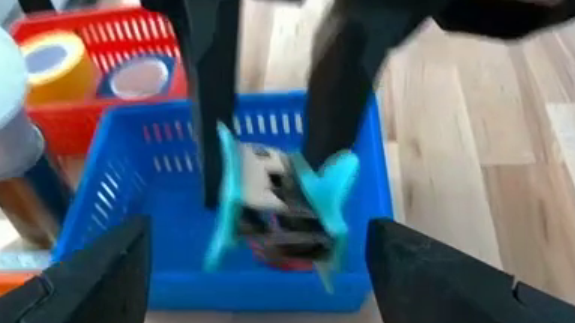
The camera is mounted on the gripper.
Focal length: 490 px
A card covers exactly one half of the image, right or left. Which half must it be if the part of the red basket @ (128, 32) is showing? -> Right.
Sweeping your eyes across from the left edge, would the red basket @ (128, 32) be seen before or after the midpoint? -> Before.
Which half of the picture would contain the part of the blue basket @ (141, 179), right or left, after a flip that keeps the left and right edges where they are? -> Left.
